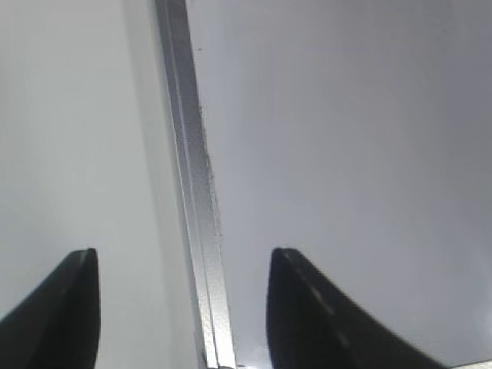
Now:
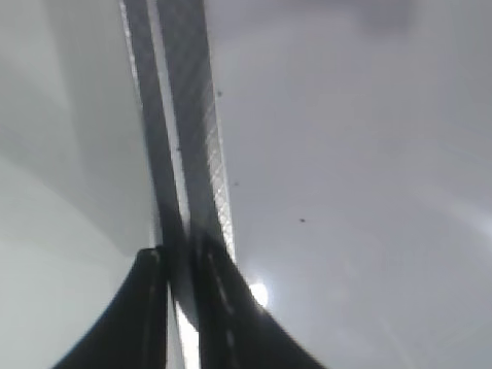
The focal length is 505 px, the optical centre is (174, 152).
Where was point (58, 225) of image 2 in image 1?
[92, 11]
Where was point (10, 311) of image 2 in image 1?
[62, 65]
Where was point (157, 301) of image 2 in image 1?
on the gripper
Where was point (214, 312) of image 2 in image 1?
on the gripper
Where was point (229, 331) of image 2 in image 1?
on the gripper
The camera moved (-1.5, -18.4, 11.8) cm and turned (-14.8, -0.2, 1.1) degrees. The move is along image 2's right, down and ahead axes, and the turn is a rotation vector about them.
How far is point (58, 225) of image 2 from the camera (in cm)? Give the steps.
Match in image 1: (92, 11)
Lens distortion: small
Corrected for the turn = (92, 11) rotated by (14.8, 0.2, -1.1) degrees = (80, -142)
Disparity in y = -142 - 225 = -367 px
Pixels from centre = -142 - 152 = -294 px
Depth = (focal length × move down - pixels from centre × move ahead) / disparity = (505 × (-18.4) - (-294) × 11.8) / (-367) = (-9292 - (-3469.2)) / (-367) = -5822.8 / (-367) = 15.9 cm
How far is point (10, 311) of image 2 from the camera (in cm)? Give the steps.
Match in image 1: (62, 65)
Lens distortion: small
Corrected for the turn = (62, 65) rotated by (14.8, 0.2, -1.1) degrees = (52, -76)
Disparity in y = -76 - 311 = -387 px
Pixels from centre = -76 - 152 = -228 px
Depth = (focal length × move down - pixels from centre × move ahead) / disparity = (505 × (-18.4) - (-228) × 11.8) / (-387) = (-9292 - (-2690.4)) / (-387) = -6601.6 / (-387) = 17.1 cm
